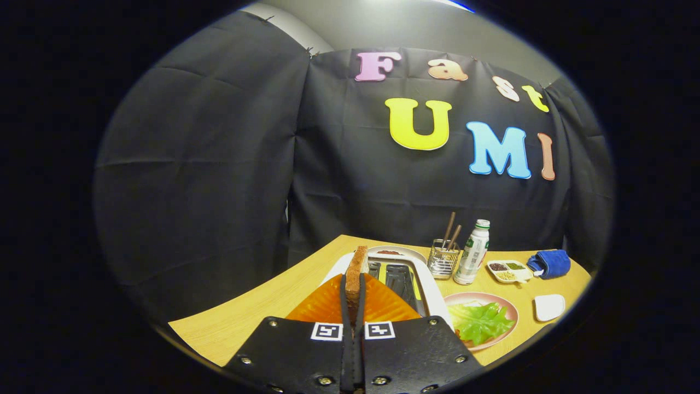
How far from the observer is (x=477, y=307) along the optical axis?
23.9 cm

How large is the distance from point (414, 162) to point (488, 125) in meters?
0.49

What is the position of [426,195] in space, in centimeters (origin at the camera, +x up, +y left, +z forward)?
(4.4, -31.6, 75.9)

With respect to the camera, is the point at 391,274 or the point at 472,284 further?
the point at 472,284

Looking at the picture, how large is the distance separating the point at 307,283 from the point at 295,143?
817 mm

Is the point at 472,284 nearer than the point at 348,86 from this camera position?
Yes

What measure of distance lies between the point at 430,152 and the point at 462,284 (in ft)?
2.10

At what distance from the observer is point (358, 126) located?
812mm

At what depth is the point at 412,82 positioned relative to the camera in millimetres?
730

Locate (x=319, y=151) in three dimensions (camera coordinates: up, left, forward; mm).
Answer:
(305, 184, 865)

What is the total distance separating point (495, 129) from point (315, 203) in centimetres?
105.5

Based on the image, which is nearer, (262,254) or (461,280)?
(461,280)

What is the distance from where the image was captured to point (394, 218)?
31.75 inches

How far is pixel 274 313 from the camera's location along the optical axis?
253mm

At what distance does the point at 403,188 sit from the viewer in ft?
2.57

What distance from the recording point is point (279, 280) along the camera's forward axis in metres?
0.38

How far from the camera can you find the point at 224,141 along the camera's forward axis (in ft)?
1.65

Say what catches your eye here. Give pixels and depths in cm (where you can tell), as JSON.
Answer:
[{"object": "pink plate", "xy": [509, 308]}, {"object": "wooden table", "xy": [257, 311], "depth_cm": 24.7}, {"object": "small white dish", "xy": [549, 306]}, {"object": "white toaster", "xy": [432, 297], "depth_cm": 13.8}, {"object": "white bottle", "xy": [474, 252], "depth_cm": 36.2}, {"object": "blue cloth", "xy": [552, 264]}]
